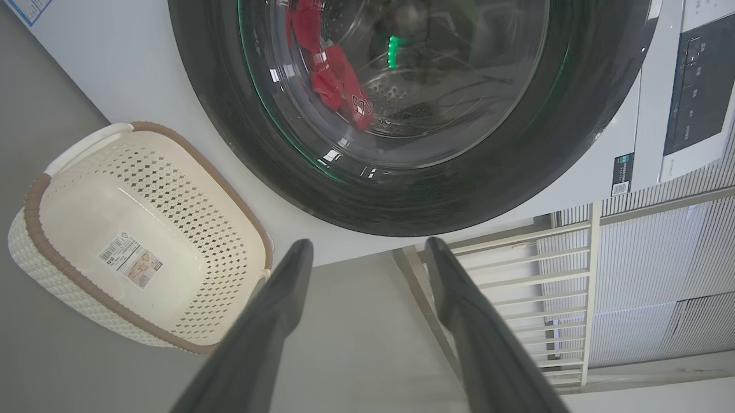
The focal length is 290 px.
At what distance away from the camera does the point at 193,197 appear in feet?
1.519

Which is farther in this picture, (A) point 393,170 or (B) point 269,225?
(B) point 269,225

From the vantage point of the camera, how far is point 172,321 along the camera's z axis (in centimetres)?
43.6

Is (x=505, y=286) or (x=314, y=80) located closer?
(x=314, y=80)

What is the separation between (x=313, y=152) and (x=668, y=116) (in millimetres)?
449

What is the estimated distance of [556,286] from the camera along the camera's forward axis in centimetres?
156.5

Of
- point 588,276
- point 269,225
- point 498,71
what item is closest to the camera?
point 498,71

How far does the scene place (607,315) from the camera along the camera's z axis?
181.3cm

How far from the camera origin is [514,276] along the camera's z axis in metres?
1.689

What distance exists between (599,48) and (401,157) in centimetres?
24.1

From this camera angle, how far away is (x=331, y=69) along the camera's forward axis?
1.358 ft

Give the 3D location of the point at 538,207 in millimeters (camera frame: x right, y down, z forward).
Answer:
(257, 2, 419)

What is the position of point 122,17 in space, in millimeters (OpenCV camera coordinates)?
(-301, -232, 322)

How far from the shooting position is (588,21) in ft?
0.828

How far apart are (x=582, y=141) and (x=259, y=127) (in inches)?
14.60

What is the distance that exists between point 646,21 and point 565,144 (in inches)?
4.95

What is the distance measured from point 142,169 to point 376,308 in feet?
3.321

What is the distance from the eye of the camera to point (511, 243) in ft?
4.982

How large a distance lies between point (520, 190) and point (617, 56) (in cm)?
16.3

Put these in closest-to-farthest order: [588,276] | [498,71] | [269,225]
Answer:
1. [498,71]
2. [269,225]
3. [588,276]

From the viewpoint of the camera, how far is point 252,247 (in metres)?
0.500

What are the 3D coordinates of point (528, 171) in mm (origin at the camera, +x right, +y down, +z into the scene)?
(193, -42, 334)
